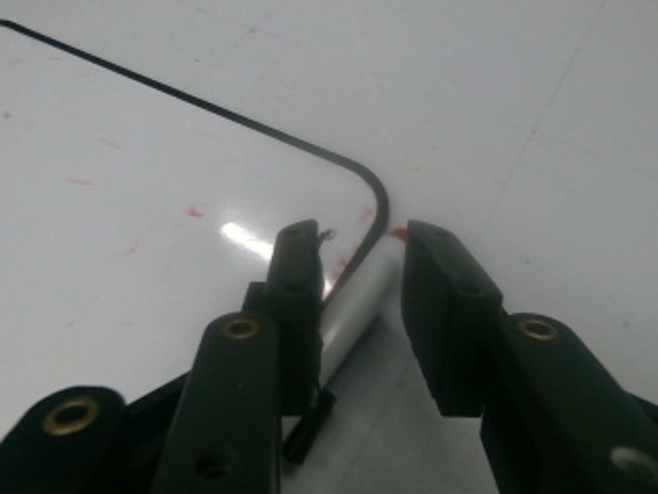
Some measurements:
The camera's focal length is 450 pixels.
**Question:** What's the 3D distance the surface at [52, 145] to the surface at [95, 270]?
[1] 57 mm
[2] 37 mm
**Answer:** [1] 57 mm

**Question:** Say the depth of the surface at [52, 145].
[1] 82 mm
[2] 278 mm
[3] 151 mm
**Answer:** [3] 151 mm

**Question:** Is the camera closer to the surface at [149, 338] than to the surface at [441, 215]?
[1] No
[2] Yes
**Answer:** [2] Yes

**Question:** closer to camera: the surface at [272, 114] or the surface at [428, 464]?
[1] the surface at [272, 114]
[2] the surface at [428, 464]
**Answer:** [2] the surface at [428, 464]

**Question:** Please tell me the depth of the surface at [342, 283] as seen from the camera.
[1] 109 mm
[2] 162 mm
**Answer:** [1] 109 mm

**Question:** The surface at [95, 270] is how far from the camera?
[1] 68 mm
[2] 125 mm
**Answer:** [2] 125 mm

